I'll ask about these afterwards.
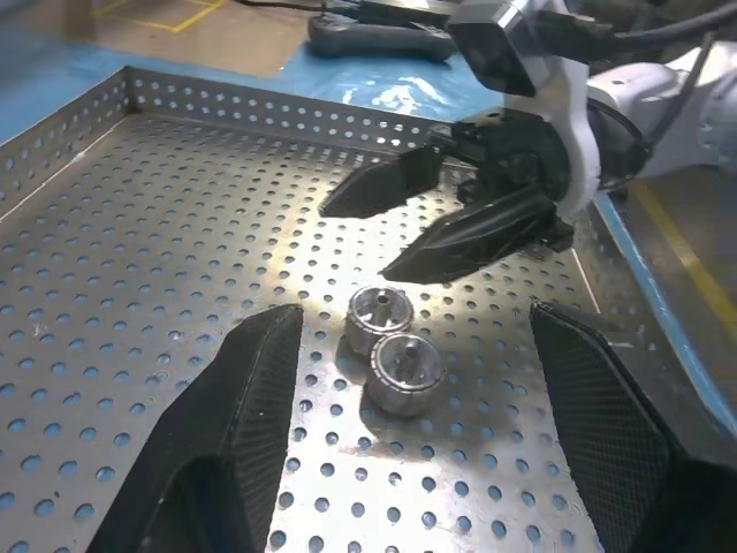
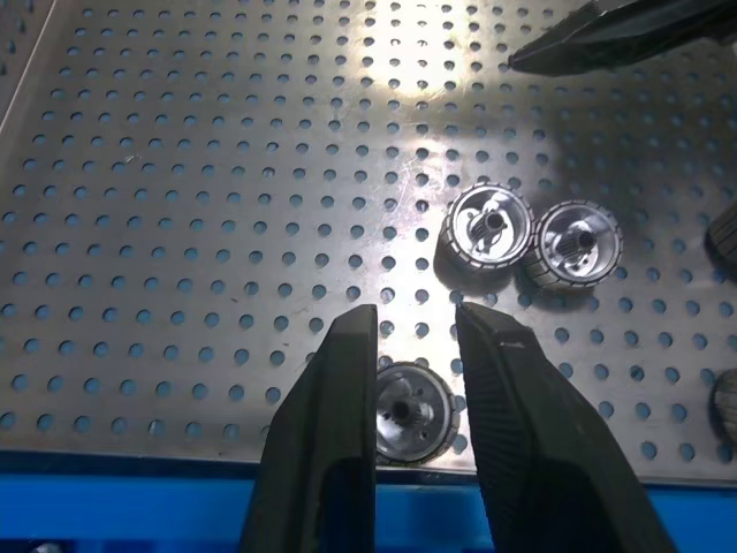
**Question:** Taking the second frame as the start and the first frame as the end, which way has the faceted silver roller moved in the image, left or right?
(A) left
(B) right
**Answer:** (A) left

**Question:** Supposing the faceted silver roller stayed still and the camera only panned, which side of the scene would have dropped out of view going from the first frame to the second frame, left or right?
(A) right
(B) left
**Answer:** (A) right

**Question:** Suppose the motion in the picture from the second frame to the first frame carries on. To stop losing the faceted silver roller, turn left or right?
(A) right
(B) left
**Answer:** (B) left

